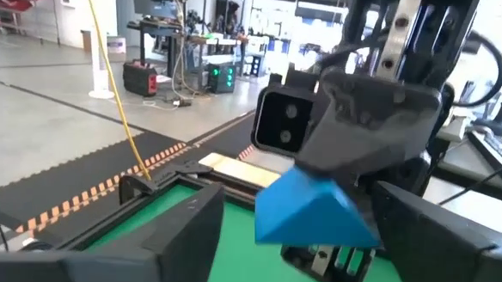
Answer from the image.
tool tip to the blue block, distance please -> 2.4cm
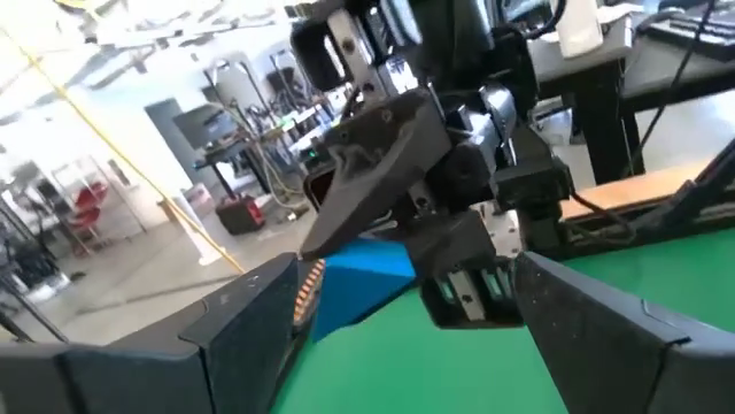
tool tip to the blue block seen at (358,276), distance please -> 1.5cm
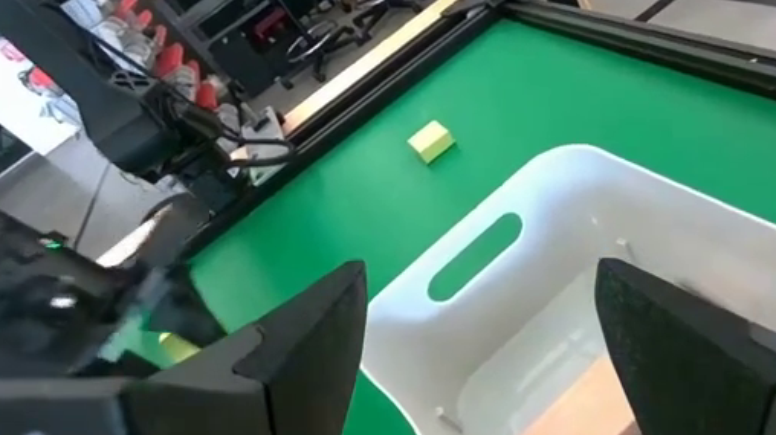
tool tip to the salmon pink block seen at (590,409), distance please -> 12.8cm
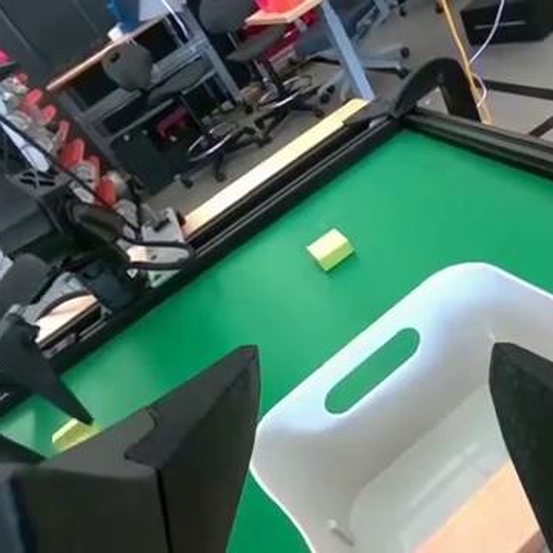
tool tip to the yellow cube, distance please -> 31.6cm
